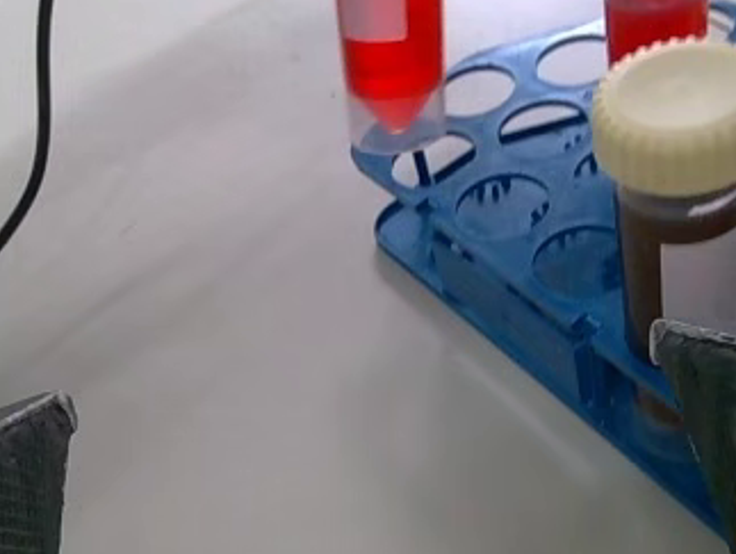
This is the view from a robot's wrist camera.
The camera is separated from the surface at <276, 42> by 47.3 cm.
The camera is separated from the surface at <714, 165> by 18.6 cm.
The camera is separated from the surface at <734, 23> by 31.5 cm.
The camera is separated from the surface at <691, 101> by 19.0 cm.
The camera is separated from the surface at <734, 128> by 18.4 cm.
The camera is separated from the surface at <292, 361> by 31.9 cm.
